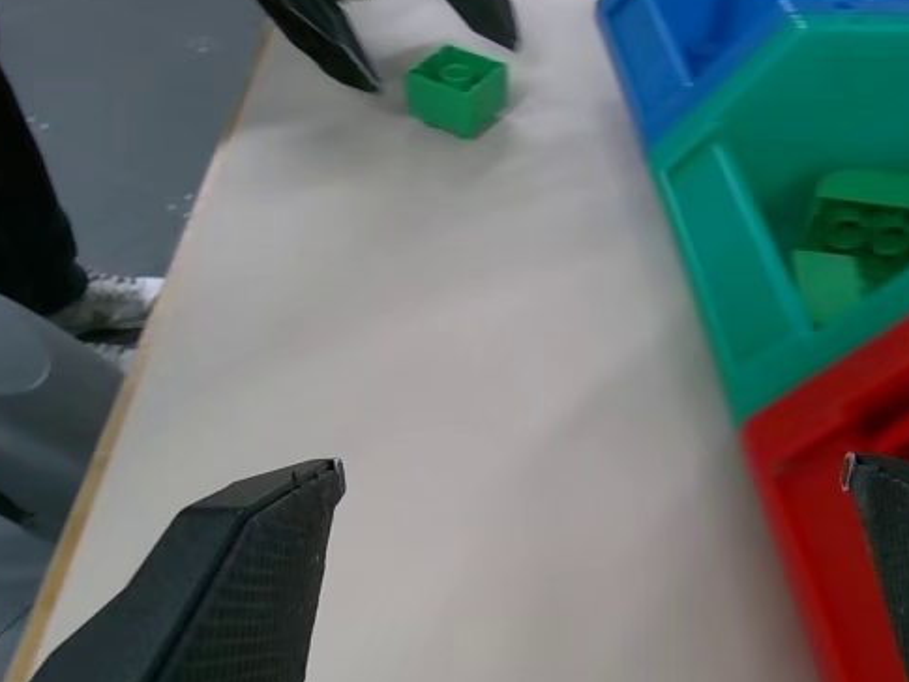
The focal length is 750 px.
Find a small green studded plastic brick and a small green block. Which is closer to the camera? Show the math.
Small green studded plastic brick: pixel (458, 85), depth ≈ 30.4 cm
Small green block: pixel (829, 280), depth ≈ 21.3 cm
Comparison: 21.3 < 30.4
Closer: small green block
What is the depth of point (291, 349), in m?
0.243
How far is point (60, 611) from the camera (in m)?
0.179
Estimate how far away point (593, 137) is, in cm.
32.3
